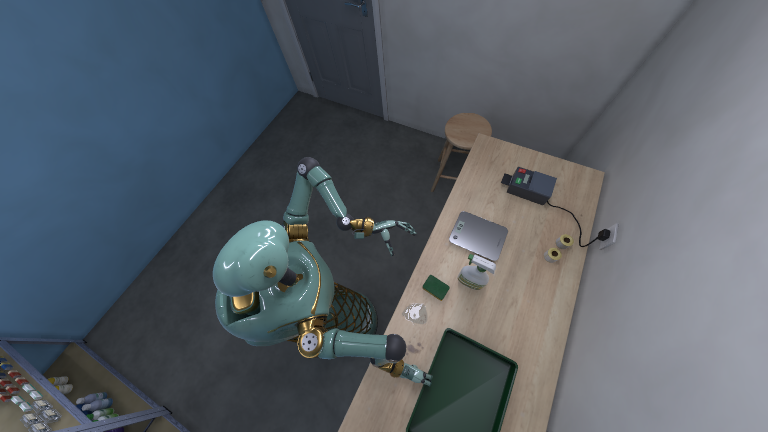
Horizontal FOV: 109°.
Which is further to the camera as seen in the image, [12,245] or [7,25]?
[12,245]

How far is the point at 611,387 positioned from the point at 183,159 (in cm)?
277.9

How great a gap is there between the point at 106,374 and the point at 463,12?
325.0cm

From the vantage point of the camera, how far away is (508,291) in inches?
44.23

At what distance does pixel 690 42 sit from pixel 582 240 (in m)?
0.852

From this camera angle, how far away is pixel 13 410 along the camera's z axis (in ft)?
4.645

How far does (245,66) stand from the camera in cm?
236.4

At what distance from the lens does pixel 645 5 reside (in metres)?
1.265

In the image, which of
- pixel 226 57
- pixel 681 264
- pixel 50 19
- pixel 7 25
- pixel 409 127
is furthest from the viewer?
pixel 409 127

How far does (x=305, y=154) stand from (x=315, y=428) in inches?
83.97

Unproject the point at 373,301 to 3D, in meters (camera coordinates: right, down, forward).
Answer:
(-0.076, 0.617, 2.002)

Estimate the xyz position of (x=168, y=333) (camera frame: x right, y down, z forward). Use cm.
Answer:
(-156.3, 85.2, 201.3)

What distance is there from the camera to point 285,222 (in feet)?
3.086

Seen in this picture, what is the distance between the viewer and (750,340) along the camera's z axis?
47.6 centimetres

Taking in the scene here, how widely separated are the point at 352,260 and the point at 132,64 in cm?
186.2

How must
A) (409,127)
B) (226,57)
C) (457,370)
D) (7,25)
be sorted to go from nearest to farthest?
(457,370), (7,25), (226,57), (409,127)

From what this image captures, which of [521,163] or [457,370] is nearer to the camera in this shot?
[457,370]

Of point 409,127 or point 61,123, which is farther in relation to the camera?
point 409,127

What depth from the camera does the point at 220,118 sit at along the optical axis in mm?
2343

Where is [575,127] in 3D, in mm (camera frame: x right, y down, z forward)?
(1316, -608, 1908)

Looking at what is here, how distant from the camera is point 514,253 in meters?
1.189

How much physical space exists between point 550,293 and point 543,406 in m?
0.396

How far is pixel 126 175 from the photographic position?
6.189ft
